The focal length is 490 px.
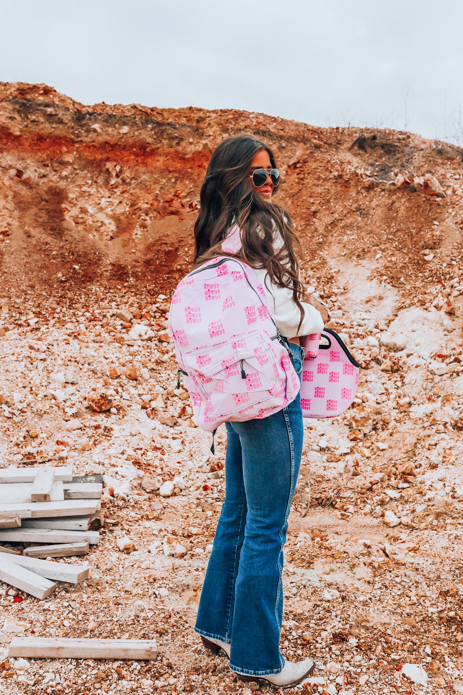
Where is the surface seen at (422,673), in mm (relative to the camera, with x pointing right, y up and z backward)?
(782, -1339, -2031)

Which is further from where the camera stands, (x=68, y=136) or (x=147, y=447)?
(x=68, y=136)

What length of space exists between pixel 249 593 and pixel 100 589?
1.35 metres

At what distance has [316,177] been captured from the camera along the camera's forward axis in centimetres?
868

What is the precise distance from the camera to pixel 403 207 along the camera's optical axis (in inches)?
307

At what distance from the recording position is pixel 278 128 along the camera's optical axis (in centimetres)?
914

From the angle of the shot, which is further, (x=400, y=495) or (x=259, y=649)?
(x=400, y=495)

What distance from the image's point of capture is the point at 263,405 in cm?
158

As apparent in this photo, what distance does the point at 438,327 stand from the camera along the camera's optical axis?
5922mm

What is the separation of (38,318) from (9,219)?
7.18 feet

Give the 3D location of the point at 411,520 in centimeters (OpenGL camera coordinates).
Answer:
(132, -126, -361)

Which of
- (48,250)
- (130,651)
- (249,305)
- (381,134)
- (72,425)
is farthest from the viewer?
(381,134)

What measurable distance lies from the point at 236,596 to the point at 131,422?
11.1 feet

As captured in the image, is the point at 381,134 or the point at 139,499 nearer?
the point at 139,499

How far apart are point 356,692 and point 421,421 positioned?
10.8 feet

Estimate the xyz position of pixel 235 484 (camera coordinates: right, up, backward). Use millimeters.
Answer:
(15, -539, -1952)

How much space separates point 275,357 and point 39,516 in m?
2.29

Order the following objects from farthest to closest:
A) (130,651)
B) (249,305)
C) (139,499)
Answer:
1. (139,499)
2. (130,651)
3. (249,305)

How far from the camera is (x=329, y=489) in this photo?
4176mm

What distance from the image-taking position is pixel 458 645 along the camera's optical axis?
86.8 inches

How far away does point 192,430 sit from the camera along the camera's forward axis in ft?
16.8

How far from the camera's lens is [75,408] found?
4.89 metres

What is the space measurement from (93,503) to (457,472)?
2.81 metres
